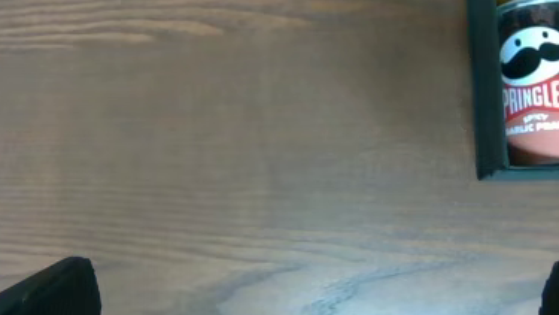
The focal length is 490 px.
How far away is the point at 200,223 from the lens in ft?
1.251

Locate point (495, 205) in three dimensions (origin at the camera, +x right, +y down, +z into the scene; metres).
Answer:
(0.148, 0.033, 0.325)

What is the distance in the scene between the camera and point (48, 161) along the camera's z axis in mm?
424

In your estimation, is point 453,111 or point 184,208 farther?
point 184,208

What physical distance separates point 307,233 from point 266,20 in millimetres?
171

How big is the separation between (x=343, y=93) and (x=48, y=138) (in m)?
0.255

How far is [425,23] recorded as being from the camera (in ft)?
1.151

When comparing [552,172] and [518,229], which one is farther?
[518,229]

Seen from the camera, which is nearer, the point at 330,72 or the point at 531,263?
the point at 531,263

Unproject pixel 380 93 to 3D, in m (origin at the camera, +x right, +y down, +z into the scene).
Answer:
(0.076, -0.048, 0.355)

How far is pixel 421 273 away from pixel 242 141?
6.41 inches

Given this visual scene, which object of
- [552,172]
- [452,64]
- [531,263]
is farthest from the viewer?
[452,64]

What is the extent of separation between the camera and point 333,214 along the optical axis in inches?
13.96

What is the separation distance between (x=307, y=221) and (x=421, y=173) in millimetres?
89

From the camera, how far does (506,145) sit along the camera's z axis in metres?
0.253

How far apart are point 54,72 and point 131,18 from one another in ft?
0.275

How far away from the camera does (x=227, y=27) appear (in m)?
0.393

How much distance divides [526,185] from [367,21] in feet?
0.542

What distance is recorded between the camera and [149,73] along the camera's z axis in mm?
407

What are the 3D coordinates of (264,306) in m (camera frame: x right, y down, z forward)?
(-0.010, 0.107, 0.361)

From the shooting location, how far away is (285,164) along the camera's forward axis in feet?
1.207

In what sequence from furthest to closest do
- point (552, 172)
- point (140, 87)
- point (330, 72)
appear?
point (140, 87)
point (330, 72)
point (552, 172)

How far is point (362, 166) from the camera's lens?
35.2cm
